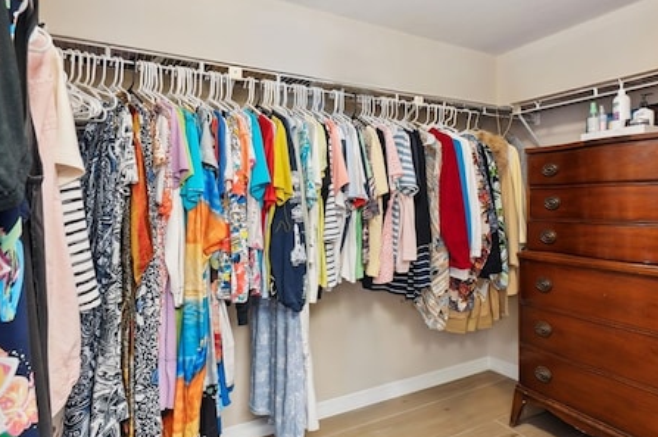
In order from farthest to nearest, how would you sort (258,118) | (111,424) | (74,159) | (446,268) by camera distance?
(446,268) > (258,118) > (111,424) > (74,159)

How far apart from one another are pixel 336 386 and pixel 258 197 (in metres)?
1.32

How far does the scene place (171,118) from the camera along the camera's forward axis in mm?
1535

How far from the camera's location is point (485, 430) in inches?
85.4

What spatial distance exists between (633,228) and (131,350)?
1.96 meters

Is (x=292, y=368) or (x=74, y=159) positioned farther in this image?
(x=292, y=368)

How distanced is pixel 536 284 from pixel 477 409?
2.84ft

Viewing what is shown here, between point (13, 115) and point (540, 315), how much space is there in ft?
6.97

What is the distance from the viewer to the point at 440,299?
2252mm

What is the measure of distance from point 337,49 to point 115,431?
1974 mm

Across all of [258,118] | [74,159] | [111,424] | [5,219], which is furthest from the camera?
[258,118]

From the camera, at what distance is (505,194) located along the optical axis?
235cm

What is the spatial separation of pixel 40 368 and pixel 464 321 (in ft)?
6.76

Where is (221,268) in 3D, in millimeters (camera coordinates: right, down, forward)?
(-394, 184, 1598)

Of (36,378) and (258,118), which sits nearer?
(36,378)

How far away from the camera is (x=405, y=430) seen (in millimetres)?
2210

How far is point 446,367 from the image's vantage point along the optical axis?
279 centimetres

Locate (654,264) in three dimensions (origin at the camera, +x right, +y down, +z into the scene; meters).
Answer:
(1.28, 0.18, 1.58)

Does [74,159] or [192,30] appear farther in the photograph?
[192,30]

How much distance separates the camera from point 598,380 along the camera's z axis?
1762 mm

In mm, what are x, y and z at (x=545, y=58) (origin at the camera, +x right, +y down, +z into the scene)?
(1340, -993, 2489)

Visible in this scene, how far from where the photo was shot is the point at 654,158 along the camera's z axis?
1.57 metres

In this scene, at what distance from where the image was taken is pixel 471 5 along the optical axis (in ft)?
6.86
